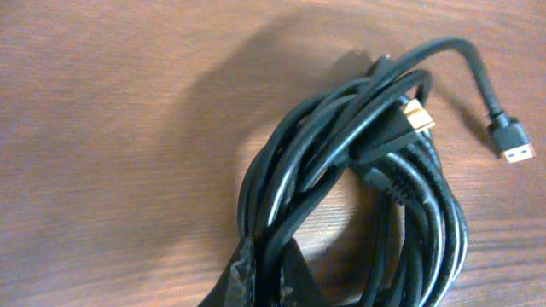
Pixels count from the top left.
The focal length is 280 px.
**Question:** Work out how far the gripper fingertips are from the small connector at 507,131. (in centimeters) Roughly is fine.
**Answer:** approximately 18 centimeters

